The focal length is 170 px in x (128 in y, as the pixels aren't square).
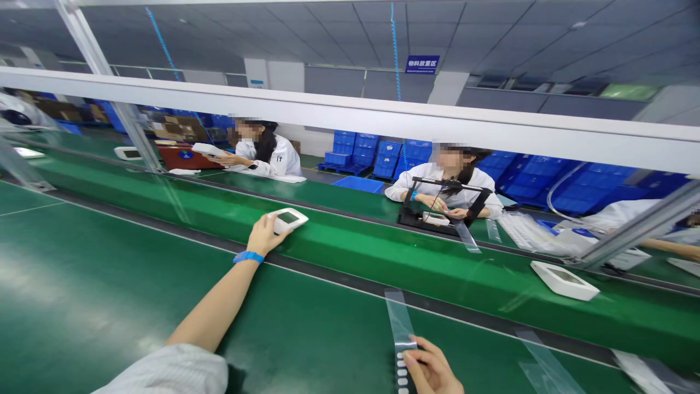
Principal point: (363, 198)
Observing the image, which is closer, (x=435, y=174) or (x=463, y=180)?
(x=463, y=180)

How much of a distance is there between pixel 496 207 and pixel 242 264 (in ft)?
3.631

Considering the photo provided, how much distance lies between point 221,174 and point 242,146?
28.6 centimetres

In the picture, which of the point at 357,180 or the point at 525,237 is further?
the point at 357,180

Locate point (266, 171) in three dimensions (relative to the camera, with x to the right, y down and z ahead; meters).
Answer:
(-0.582, -0.217, 1.024)

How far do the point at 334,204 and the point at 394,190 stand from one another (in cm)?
40.4

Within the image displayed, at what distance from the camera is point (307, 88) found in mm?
3943

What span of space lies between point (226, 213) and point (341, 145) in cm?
354.2

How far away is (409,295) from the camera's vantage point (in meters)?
0.395

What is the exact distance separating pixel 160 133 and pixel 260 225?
686.9cm

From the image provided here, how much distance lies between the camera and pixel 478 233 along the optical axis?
0.762 m

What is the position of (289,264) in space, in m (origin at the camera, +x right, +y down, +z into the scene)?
(-0.197, 0.227, 0.452)

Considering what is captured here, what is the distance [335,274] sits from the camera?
1.412ft

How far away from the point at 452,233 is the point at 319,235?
52.1 cm

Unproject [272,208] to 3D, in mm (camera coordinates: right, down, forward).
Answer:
(-559, 72, 1046)

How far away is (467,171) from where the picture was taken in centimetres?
78.7

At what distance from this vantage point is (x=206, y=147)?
0.770m

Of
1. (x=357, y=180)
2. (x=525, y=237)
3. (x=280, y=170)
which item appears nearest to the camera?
(x=525, y=237)

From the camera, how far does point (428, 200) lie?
81.6 cm

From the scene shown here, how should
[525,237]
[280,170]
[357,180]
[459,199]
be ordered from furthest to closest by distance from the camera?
[357,180]
[280,170]
[459,199]
[525,237]

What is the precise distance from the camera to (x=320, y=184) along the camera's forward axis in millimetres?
1070

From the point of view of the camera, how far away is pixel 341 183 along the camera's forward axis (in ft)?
5.796
